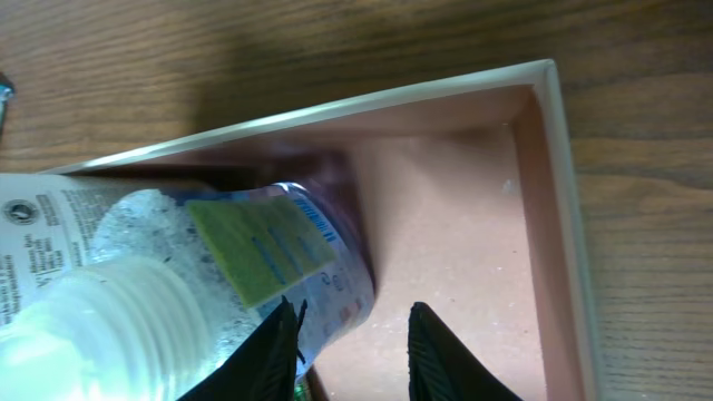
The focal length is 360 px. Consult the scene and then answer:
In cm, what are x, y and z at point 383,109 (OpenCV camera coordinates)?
(0.8, -2.3, 9.5)

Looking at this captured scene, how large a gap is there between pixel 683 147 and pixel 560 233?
0.108m

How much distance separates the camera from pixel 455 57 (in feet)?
0.542

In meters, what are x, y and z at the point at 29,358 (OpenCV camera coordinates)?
(-0.066, 0.032, 0.073)

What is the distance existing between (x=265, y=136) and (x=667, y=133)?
0.503ft

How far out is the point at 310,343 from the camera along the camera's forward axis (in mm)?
120

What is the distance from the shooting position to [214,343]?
0.306ft

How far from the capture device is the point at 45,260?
0.105m

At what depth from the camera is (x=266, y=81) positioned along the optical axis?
19.9 cm

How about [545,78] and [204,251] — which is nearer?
[545,78]

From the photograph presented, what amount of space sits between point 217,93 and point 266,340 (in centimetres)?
17.7

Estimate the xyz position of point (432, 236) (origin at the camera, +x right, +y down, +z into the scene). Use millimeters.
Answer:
(38, 18, 171)

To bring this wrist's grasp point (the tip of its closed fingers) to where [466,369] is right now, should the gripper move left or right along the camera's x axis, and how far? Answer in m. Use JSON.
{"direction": "right", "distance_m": 0.020}

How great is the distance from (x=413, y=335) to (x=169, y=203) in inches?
3.08

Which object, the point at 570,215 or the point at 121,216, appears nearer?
the point at 570,215

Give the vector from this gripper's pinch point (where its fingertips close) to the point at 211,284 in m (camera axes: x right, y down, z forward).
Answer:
(-0.038, -0.012, 0.002)

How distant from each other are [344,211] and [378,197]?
19mm

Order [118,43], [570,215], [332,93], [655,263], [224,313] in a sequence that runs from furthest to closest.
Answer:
[118,43], [332,93], [655,263], [224,313], [570,215]

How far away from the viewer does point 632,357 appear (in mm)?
149

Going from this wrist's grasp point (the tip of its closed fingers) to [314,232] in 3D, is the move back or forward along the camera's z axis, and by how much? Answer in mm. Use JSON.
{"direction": "forward", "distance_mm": 58}

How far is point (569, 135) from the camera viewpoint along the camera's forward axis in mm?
152

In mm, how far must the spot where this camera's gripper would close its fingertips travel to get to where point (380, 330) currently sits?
96

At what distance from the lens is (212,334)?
93mm

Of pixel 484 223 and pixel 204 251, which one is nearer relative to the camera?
pixel 204 251

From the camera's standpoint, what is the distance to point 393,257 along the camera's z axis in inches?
7.04

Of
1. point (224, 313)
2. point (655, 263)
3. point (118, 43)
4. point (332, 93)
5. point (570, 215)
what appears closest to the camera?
point (570, 215)

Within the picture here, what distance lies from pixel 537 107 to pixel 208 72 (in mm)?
189
